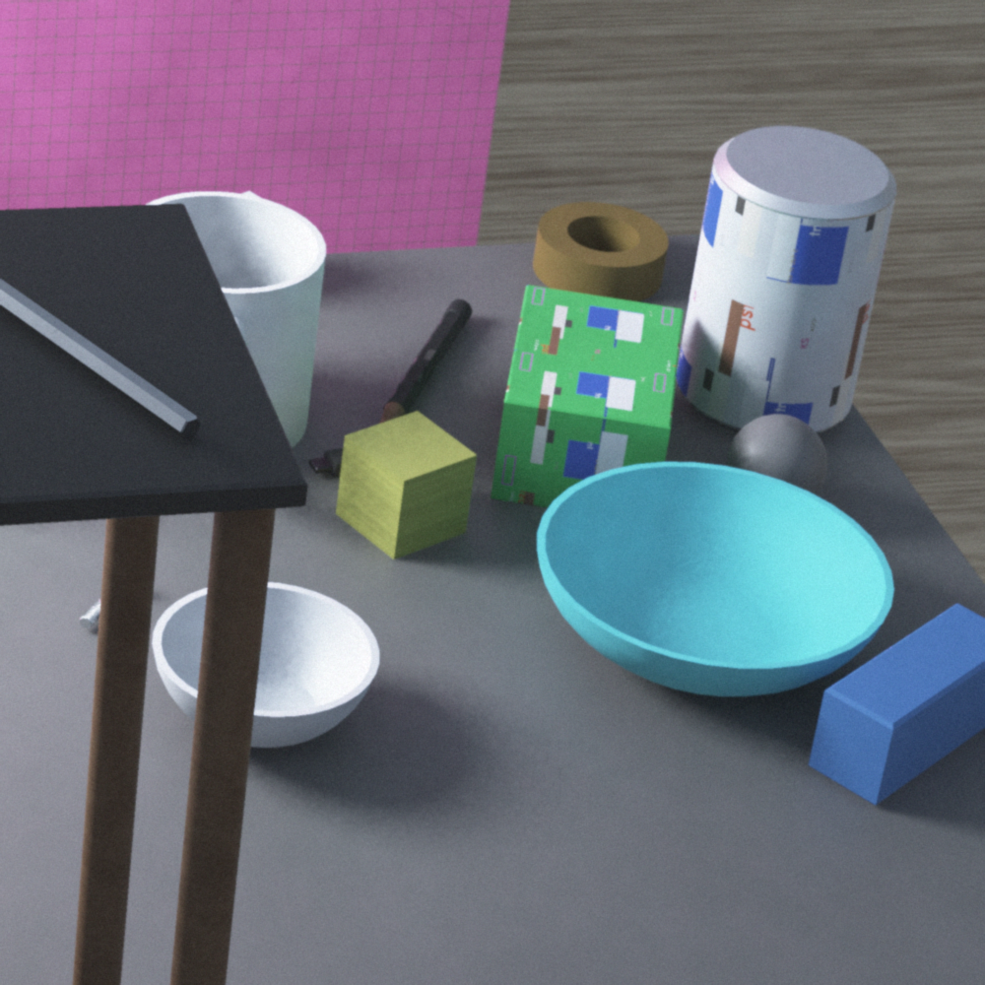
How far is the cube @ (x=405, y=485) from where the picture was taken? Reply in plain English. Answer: By my estimate, the cube @ (x=405, y=485) is 1.29 meters from the camera.
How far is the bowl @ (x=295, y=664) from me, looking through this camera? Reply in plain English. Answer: The distance between the lens and the bowl @ (x=295, y=664) is 1.23 meters.
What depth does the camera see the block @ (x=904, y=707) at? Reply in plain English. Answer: In camera coordinates, the block @ (x=904, y=707) has a depth of 1.20 meters.
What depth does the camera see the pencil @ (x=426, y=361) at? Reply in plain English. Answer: From the lens, the pencil @ (x=426, y=361) is about 1.41 meters away.
